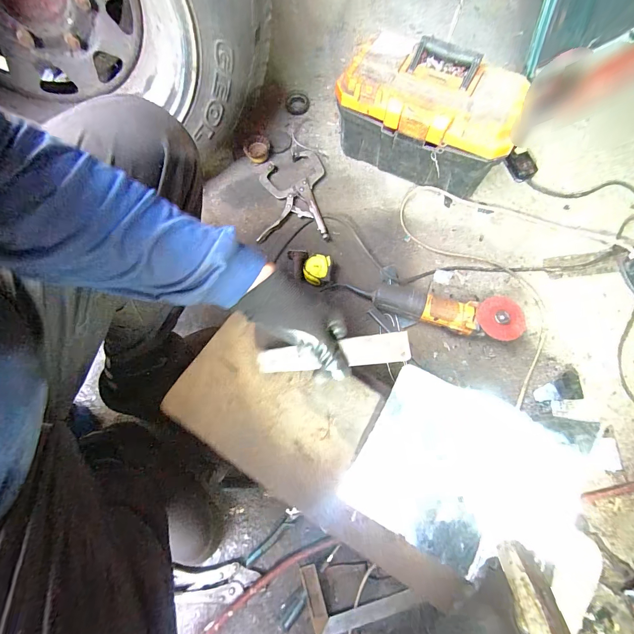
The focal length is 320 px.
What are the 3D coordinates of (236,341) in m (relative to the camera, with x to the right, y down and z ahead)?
(-0.101, 0.031, 0.403)

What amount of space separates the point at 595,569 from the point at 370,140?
828mm

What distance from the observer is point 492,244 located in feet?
2.503

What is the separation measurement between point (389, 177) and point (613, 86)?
0.635m

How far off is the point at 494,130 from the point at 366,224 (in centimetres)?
31.4

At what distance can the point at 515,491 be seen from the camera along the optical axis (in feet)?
1.135

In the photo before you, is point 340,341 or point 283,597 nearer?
point 340,341

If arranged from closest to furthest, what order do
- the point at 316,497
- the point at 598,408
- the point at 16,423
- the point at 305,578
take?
the point at 16,423 → the point at 316,497 → the point at 305,578 → the point at 598,408

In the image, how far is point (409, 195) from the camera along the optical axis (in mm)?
816

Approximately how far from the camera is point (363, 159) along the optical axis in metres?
0.852

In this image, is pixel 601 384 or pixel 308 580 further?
pixel 601 384

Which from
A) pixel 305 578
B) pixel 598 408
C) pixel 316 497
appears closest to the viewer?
pixel 316 497

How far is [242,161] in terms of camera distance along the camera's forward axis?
85.8cm

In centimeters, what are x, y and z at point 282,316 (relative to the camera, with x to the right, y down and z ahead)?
(-3.6, 0.0, 32.8)

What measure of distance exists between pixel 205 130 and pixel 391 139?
0.410 meters

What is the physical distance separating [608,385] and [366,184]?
2.290 feet

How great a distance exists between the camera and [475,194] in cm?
79.9

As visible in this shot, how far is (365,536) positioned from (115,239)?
38.0 cm

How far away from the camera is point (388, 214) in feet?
2.633

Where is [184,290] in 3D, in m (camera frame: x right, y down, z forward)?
(-0.134, -0.026, 0.323)

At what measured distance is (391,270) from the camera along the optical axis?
71.4 cm

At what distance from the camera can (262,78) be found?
71.8 centimetres

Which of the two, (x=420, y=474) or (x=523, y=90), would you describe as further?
(x=523, y=90)
